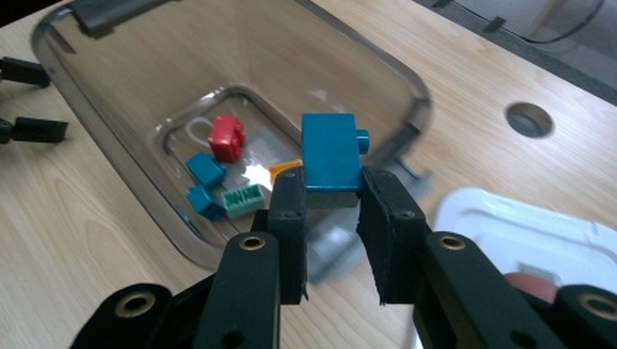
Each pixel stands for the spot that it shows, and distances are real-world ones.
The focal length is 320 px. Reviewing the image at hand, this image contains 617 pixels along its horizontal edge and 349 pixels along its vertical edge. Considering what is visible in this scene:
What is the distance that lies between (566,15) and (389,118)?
1.810 metres

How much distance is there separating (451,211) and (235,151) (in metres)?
0.201

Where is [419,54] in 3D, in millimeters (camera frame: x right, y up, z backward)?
(137, 146, -384)

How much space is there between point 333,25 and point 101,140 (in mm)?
158

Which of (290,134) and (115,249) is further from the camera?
(290,134)

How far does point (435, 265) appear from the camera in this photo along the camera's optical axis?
6.4cm

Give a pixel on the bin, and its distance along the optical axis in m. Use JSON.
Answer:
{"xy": [379, 66], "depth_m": 0.200}

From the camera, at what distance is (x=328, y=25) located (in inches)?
8.41

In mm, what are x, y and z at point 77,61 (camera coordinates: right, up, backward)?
(-170, 83, -232)

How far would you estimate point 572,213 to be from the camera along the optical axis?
0.940 ft

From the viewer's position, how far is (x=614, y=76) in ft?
4.155

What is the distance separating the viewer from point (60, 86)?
18.3cm

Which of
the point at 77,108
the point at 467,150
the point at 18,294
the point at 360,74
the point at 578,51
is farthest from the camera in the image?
the point at 578,51

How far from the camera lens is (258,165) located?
0.306 metres

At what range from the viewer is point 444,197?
0.960ft

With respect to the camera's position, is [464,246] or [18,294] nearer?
[464,246]

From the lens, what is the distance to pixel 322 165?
0.343 ft

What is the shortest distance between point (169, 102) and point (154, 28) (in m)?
0.080

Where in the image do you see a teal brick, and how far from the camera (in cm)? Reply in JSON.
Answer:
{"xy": [331, 153], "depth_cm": 10.7}
